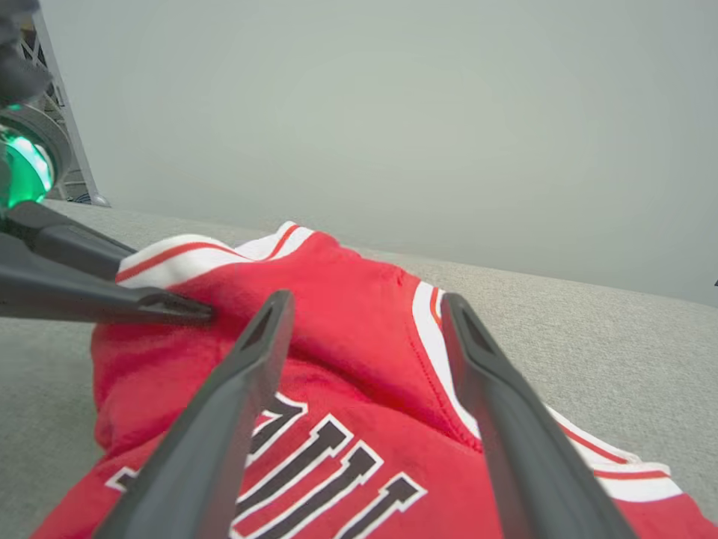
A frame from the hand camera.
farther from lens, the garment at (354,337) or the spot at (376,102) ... the spot at (376,102)
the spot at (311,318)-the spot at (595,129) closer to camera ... the spot at (311,318)
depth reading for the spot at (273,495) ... 13 cm
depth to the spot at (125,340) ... 16 cm
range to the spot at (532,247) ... 60 cm
